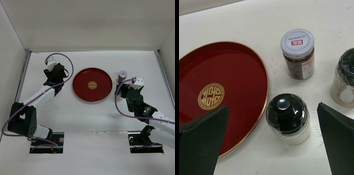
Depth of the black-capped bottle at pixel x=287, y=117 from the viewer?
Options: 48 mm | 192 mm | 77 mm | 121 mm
192 mm
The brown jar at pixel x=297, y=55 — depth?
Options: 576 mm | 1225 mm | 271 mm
271 mm
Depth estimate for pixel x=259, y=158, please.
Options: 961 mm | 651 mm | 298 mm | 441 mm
298 mm
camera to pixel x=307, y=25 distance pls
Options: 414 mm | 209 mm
414 mm
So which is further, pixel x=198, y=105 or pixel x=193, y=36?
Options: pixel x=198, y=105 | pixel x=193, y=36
pixel x=193, y=36
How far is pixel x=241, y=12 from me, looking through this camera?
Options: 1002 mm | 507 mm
507 mm
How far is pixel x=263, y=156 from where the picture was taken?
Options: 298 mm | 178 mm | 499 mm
298 mm
